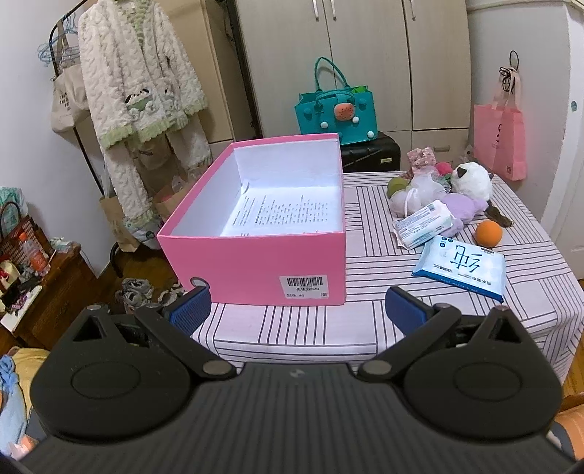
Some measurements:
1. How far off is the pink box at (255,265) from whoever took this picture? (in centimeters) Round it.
Approximately 27 cm.
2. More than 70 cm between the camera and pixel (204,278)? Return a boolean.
false
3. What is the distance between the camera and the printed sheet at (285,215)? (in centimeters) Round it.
Its depth is about 45 cm.
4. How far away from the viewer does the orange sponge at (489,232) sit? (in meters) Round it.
It's about 0.31 m away.
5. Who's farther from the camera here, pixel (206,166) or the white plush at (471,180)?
I think pixel (206,166).
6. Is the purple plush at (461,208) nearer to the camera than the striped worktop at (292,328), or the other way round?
The nearer one is the striped worktop.
